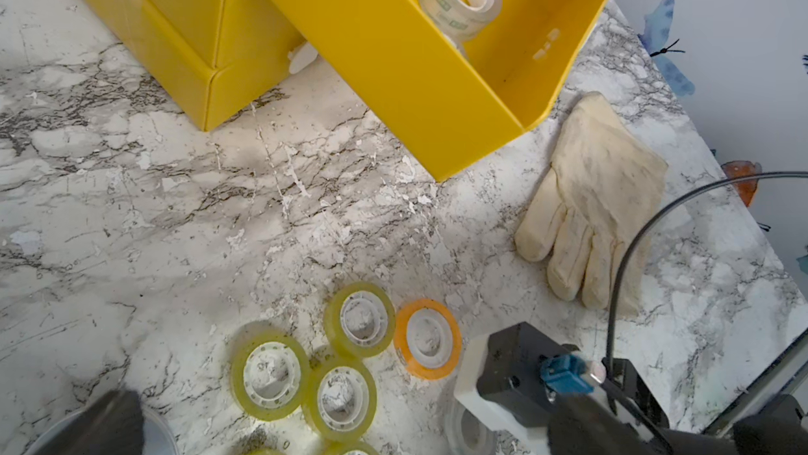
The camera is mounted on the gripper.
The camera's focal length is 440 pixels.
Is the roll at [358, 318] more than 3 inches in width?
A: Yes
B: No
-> B
